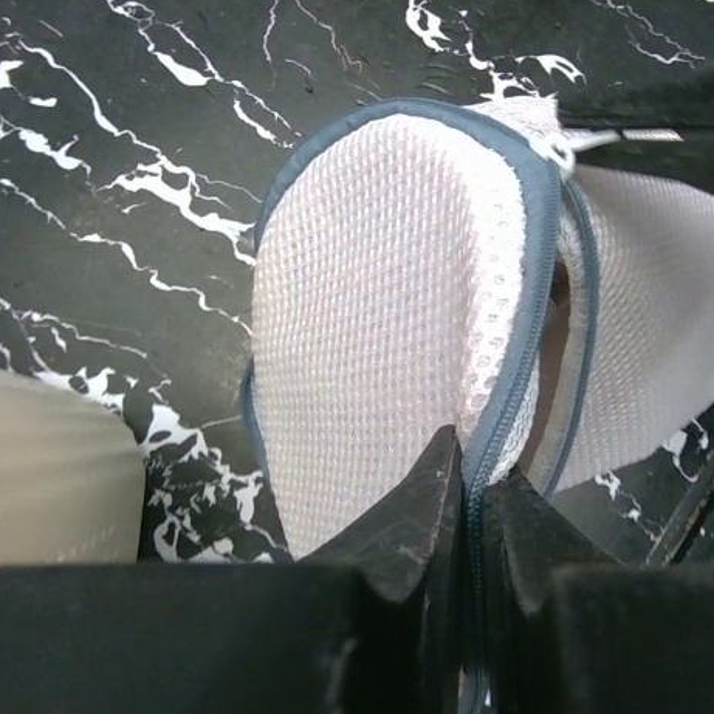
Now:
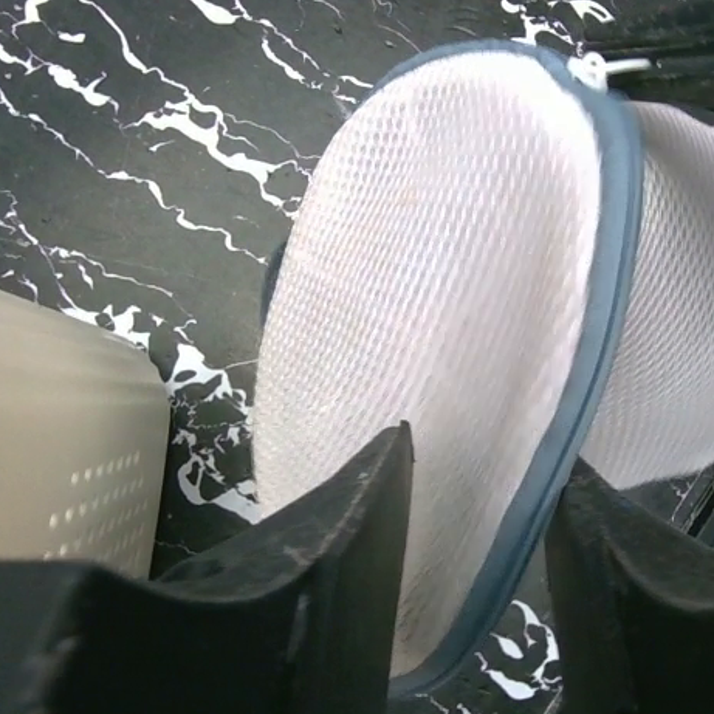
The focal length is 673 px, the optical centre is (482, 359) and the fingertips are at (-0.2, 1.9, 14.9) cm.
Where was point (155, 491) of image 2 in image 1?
[131, 553]
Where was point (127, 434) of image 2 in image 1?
[103, 499]
